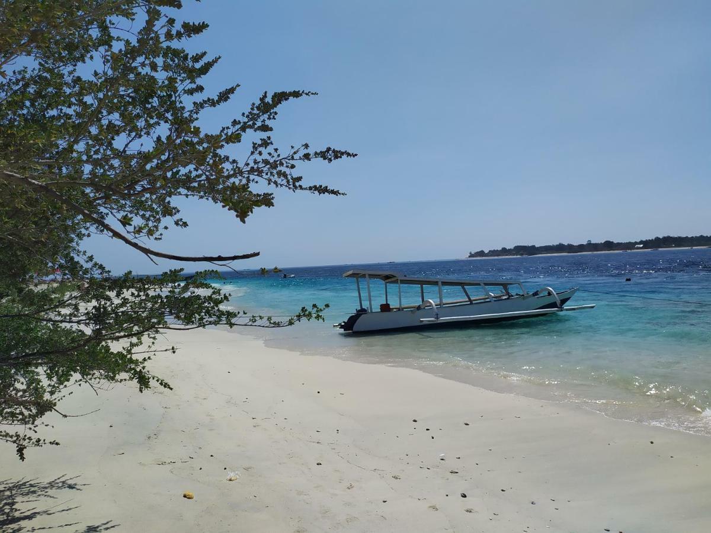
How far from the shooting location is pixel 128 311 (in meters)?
3.28

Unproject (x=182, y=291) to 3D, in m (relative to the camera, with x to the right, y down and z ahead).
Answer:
(-1.24, 0.18, 3.39)

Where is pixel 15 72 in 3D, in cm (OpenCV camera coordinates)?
(-261, -149, 364)

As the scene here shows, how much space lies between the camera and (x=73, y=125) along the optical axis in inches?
133

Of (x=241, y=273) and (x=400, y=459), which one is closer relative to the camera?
(x=241, y=273)

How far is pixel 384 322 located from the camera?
19031mm

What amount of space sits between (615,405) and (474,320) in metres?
11.3

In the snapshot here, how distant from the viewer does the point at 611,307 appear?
25.0 metres

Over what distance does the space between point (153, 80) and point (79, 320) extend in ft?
5.86

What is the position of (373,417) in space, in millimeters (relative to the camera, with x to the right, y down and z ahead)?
(293, 2453, 7664)

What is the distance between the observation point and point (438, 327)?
64.0 ft

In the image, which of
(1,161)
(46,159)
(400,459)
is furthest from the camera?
(400,459)

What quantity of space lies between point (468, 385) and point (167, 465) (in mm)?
6357

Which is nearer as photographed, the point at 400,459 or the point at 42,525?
the point at 42,525

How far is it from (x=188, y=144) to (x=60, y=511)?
12.0 feet

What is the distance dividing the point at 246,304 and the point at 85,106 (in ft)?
105

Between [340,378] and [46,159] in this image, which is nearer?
[46,159]

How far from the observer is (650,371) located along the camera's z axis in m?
10.7

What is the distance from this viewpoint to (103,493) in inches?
182

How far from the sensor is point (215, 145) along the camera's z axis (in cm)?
260

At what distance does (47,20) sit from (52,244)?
5.92 ft

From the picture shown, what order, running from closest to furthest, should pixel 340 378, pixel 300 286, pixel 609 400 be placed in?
pixel 609 400 → pixel 340 378 → pixel 300 286

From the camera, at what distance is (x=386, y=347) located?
15695mm
